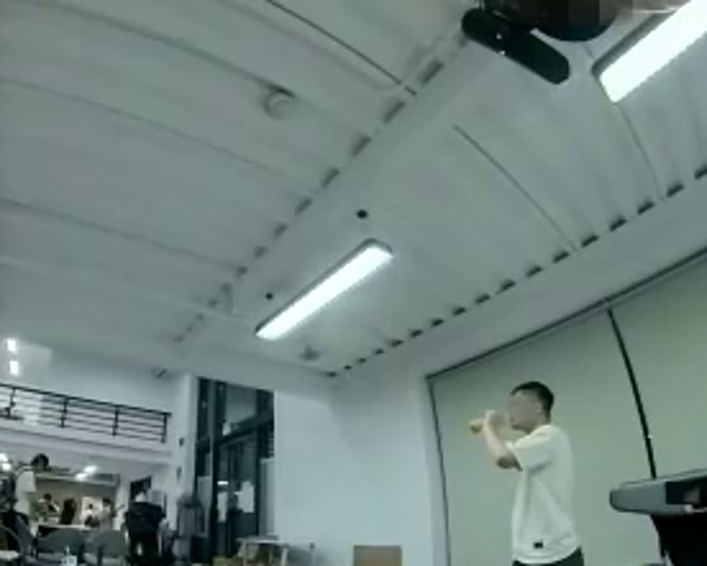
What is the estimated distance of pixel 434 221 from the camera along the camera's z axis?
8.238 ft

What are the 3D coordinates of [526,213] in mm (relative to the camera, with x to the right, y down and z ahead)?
(1084, -445, 2579)

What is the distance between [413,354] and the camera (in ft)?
12.35

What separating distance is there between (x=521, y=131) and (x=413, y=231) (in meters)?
0.83

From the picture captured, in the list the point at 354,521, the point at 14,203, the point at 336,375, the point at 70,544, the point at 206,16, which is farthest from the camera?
the point at 336,375

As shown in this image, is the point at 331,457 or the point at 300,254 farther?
the point at 331,457

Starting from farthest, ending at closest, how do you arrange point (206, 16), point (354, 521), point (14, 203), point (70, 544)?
point (354, 521)
point (70, 544)
point (14, 203)
point (206, 16)

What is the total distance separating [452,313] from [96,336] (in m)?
3.06

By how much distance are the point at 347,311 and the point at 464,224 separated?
1.15m

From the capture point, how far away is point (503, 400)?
10.723 feet

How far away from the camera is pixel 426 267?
290.4 centimetres

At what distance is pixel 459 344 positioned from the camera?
137.28 inches

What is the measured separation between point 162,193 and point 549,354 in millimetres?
2995

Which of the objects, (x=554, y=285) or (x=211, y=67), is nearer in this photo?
(x=211, y=67)

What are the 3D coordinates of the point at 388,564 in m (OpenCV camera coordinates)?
(0.488, 2.483, 3.074)

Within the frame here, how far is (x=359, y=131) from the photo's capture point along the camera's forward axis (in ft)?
6.23

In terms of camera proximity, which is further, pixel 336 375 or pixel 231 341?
pixel 336 375

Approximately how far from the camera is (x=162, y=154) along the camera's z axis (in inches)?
67.84

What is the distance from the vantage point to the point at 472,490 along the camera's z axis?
122.63 inches

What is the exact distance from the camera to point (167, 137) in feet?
5.43

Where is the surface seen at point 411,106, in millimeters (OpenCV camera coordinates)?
(279, -775, 1792)

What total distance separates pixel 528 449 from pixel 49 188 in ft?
8.84

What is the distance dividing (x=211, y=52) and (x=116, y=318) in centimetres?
228.2
